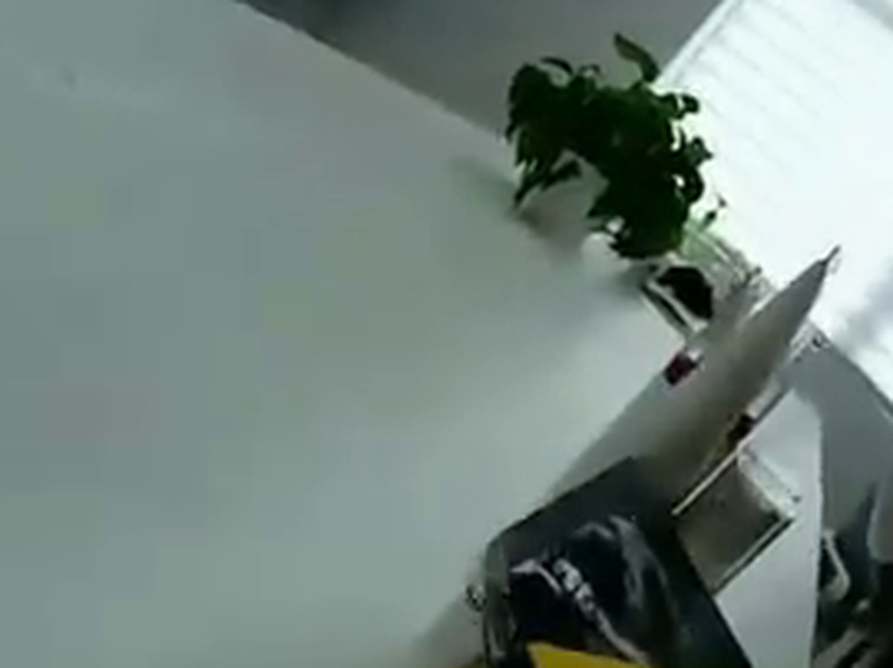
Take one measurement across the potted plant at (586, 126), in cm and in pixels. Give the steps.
Actual size ≈ 35.6 cm
Edge pixels: (512, 88), (703, 187)
Apparent size = √((703 - 512)² + (187 - 88)²) = 215 px
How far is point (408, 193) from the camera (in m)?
0.721
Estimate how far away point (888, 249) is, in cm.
226.2
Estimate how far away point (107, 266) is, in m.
0.274
